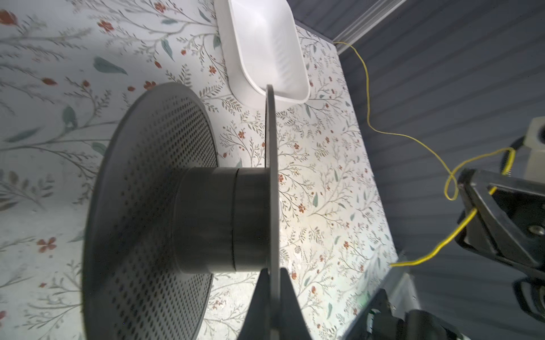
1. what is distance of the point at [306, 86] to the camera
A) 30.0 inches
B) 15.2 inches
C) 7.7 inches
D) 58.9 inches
B)
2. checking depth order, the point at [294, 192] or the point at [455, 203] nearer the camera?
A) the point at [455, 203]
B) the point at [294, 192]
B)
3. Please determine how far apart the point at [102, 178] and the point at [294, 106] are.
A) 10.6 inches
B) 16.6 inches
B)
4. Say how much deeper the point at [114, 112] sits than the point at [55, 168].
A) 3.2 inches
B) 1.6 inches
B)
